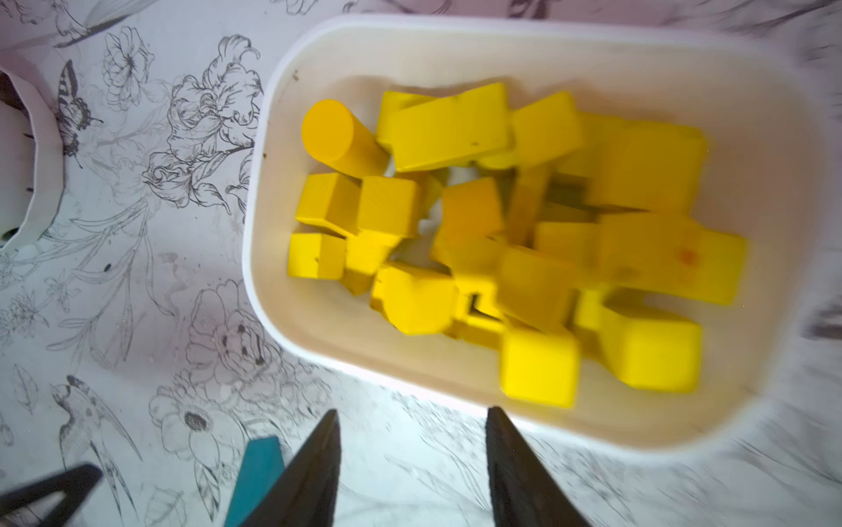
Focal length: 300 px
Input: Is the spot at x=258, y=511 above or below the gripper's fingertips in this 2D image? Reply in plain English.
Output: The spot at x=258, y=511 appears below the gripper's fingertips in the 2D image.
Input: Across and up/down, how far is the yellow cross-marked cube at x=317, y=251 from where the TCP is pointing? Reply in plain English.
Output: Correction is 2.3 inches left and 0.5 inches up.
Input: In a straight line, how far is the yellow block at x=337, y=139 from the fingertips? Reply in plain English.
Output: Around 5.0 inches, I'd say.
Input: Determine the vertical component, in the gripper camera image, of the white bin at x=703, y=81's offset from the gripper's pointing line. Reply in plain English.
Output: Looks like 3.7 inches up.
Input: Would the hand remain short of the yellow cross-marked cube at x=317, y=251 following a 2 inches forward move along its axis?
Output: Yep
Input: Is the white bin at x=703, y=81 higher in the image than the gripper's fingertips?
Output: Yep.
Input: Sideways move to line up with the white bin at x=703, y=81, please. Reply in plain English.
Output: About 4.7 inches right, I think.
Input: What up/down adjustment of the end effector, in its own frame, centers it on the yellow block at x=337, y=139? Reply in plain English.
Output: It's 2.8 inches up.
